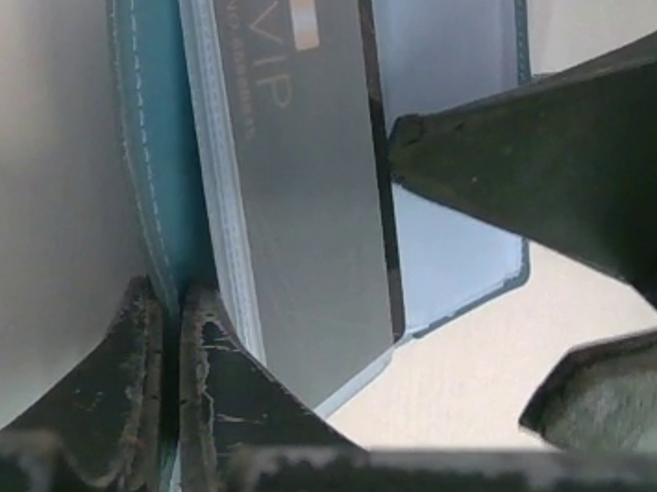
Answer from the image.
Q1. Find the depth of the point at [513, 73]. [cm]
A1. Estimated at 22.9cm.

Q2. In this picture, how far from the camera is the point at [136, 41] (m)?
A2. Depth: 0.116m.

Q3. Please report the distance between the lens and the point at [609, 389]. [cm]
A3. Around 10.6cm.

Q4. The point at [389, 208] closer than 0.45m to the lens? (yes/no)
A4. Yes.

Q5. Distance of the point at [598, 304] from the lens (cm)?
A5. Maybe 30.5cm.

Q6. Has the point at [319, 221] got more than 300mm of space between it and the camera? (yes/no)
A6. No.

